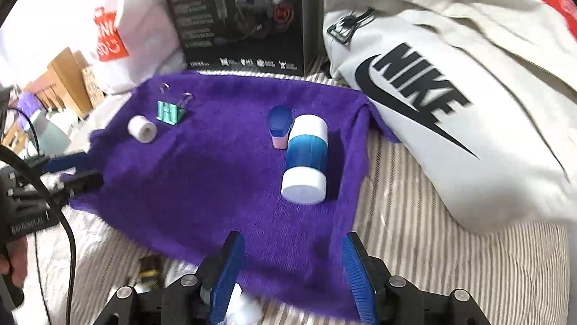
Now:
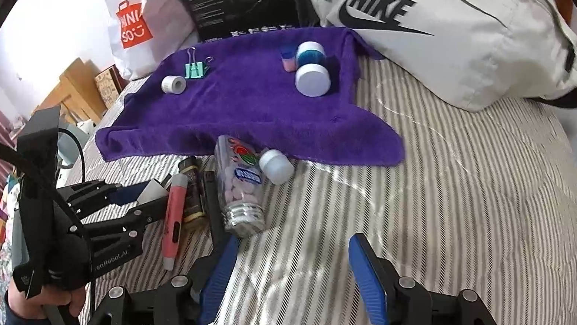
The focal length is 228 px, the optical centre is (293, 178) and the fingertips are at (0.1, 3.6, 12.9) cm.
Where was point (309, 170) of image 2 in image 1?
[280, 313]
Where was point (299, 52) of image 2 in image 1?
[294, 133]
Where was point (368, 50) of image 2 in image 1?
[384, 131]
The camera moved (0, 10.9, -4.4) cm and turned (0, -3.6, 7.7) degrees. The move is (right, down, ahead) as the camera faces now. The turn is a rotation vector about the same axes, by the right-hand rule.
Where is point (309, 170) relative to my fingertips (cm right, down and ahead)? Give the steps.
Match in image 1: (280, 313)
Lens distortion: too large to triangulate
Depth by eye ≈ 19.4 cm
Right of the camera = (x - centre x) * depth / focal length = (309 - 293) * 19.4 / 228 = 1.4 cm
Down from the camera = (y - centre y) * depth / focal length = (170 - 178) * 19.4 / 228 = -0.7 cm
Offset = (right, down, depth) - fingertips = (1.4, -0.7, 19.4) - (0.1, 3.6, 12.9) = (1.3, -4.3, 6.5) cm
Between the fingers? no
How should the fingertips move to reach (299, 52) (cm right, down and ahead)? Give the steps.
Match in image 1: (294, 133)
Lens distortion: too large to triangulate
Depth by eye ≈ 24.0 cm
Right of the camera ≈ 0.8 cm
Down from the camera ≈ -14.9 cm
Offset = (right, down, depth) - fingertips = (0.8, -14.9, 24.0) - (0.1, 3.6, 12.9) = (0.7, -18.5, 11.1) cm
Between the fingers? no
